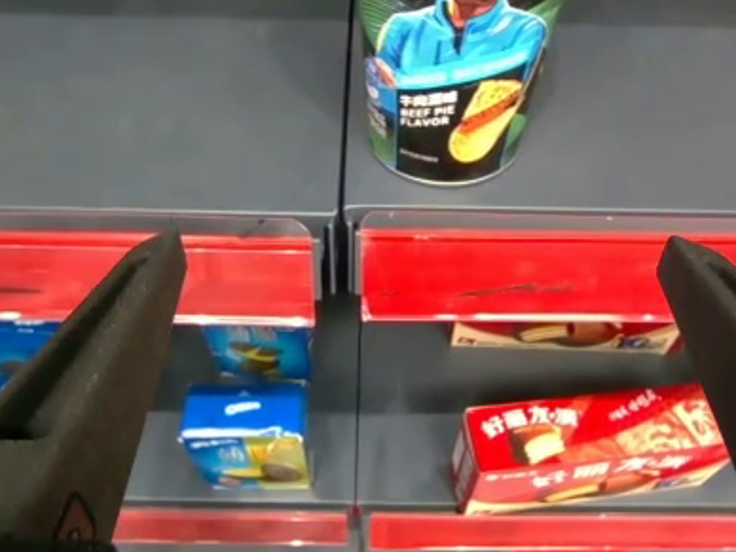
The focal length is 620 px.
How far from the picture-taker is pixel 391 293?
25.2 cm

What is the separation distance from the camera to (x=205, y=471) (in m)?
0.535

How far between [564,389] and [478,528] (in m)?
0.159

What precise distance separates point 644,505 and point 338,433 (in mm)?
294

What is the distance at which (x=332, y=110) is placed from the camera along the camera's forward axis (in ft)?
0.934

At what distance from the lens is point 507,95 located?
0.732 feet

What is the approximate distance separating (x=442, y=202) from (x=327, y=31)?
12.9 cm

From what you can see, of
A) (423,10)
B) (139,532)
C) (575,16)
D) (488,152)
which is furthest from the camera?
(139,532)

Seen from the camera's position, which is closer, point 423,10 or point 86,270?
point 423,10

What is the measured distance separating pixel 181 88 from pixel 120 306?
224 millimetres

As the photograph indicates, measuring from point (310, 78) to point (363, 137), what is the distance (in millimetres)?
48

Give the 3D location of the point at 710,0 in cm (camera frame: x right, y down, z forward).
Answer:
(18.4, -14.8, 32.5)

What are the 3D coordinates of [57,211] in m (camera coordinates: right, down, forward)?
(-0.125, -0.026, 0.252)

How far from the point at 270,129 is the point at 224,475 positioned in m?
0.366

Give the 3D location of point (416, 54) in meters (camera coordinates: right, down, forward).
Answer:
(0.017, -0.076, 0.211)

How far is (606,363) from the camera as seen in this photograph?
63.1 cm

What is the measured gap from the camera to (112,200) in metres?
0.255

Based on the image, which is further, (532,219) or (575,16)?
(575,16)

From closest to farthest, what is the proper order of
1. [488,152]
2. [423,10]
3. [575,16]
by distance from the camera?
[423,10], [488,152], [575,16]

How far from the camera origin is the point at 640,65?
29.5cm

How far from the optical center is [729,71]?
0.957ft

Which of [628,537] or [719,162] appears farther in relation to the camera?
[628,537]

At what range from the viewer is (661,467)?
0.525m
